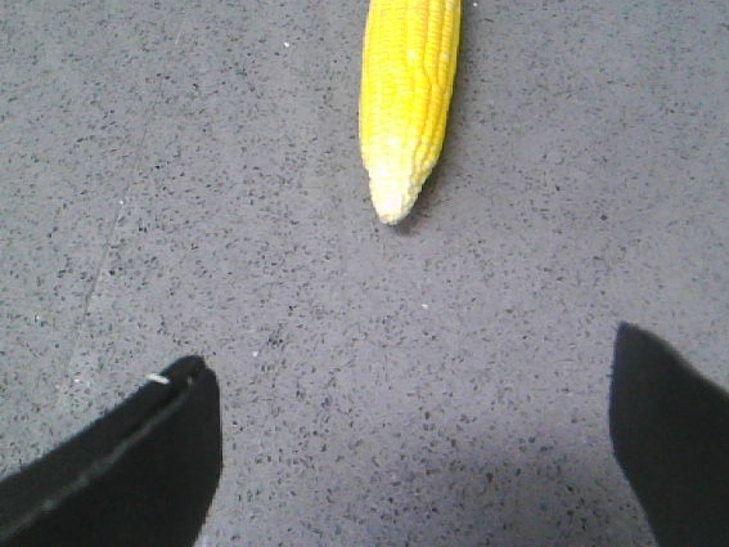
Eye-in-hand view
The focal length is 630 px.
### Q: in the tool frame, how should the end effector translate to align with the corn at x=413, y=26 (cm)?
left 0.2 cm and up 5.1 cm

### How much does the wrist need to advance for the fingertips to be even with the corn at x=413, y=26 (cm)?
23.9 cm

